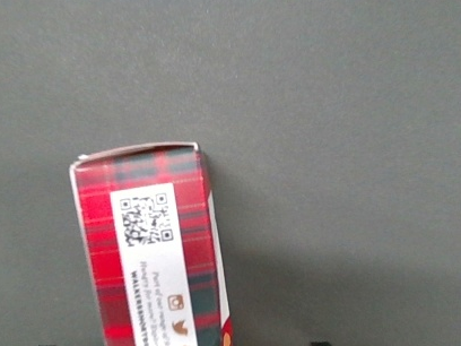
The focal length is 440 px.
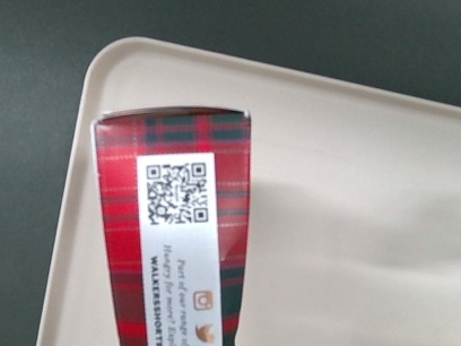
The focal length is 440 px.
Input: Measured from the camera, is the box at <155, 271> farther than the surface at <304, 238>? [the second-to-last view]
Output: Nope.
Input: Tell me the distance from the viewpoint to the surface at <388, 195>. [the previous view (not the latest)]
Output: 9.2 inches.
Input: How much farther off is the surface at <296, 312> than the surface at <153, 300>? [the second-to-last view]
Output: 4.1 inches.
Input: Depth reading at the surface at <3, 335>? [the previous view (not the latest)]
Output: 9.2 inches.
